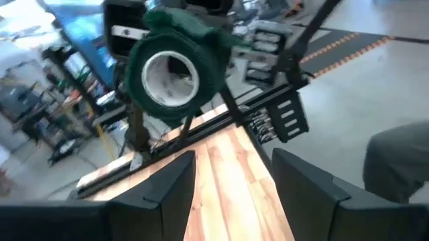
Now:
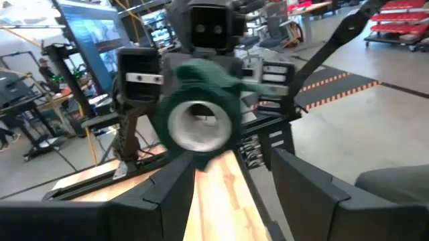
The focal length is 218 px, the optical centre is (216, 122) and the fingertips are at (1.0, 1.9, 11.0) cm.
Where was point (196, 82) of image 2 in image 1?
[167, 29]
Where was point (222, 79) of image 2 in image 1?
[195, 28]
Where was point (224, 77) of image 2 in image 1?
[198, 26]
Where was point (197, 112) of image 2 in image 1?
[175, 69]
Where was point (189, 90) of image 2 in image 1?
[159, 39]
